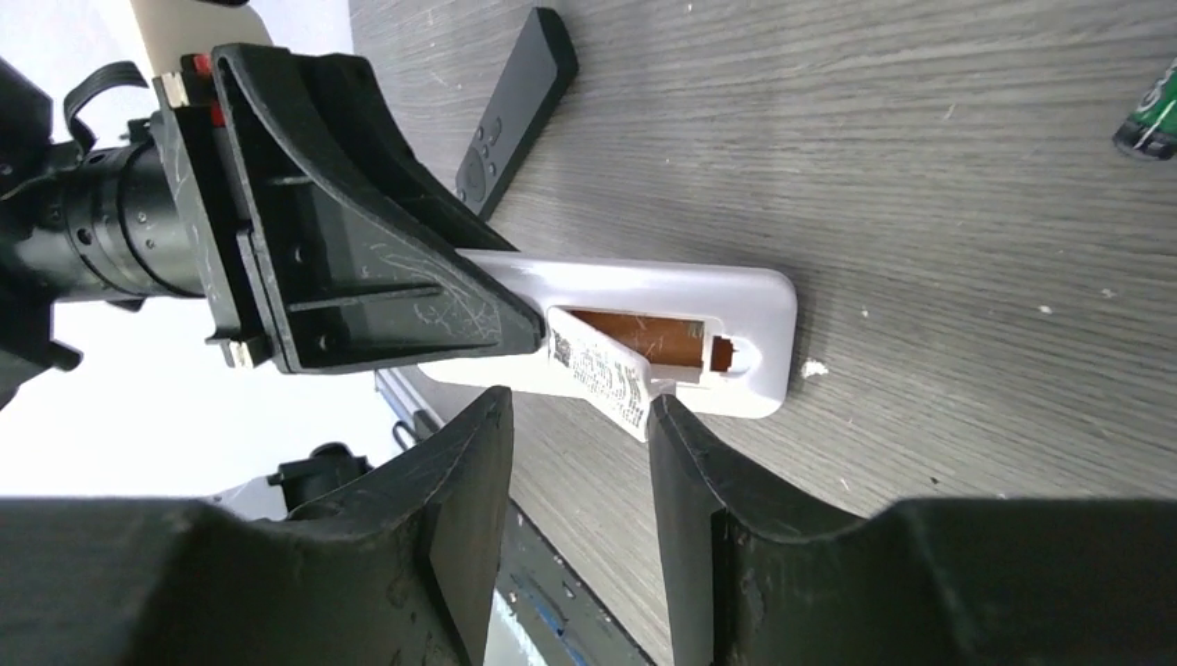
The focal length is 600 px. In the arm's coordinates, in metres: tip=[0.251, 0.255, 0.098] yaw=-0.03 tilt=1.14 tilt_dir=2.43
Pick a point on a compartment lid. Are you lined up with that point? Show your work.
Compartment lid: at (600, 376)
Going straight down, the gripper lands at: (772, 361)
Error right in the image ≈ -0.015 m
Error up in the image ≈ 0.000 m
Image right, in the arm's axes = (cos(yaw), sin(yaw)) = (cos(-0.03), sin(-0.03)) = (1.000, -0.030)
Image up, in the arm's axes = (-sin(yaw), cos(yaw)) = (0.030, 1.000)
Move = error right * image right + error up * image up = -0.015 * (1.000, -0.030) + 0.000 * (0.030, 1.000) = (-0.015, 0.000) m
Target = tip + move = (0.251, 0.255) + (-0.015, 0.000) = (0.236, 0.255) m
Length of the move = sqrt((-0.015)^2 + 0.000^2) = 0.015 m
Lined up (within 0.02 m)? 0.015 < 0.02, so yes
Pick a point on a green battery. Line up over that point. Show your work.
Green battery: at (1149, 124)
Going straight down, the gripper lands at: (772, 361)
Error right in the image ≈ 0.075 m
Error up in the image ≈ 0.065 m
Image right, in the arm's axes = (cos(yaw), sin(yaw)) = (cos(-0.03), sin(-0.03)) = (1.000, -0.030)
Image up, in the arm's axes = (-sin(yaw), cos(yaw)) = (0.030, 1.000)
Move = error right * image right + error up * image up = 0.075 * (1.000, -0.030) + 0.065 * (0.030, 1.000) = (0.077, 0.063) m
Target = tip + move = (0.251, 0.255) + (0.077, 0.063) = (0.328, 0.318) m
Length of the move = sqrt(0.077^2 + 0.063^2) = 0.099 m
Lined up before moving (within 0.02 m)? 0.099 >= 0.02, so no
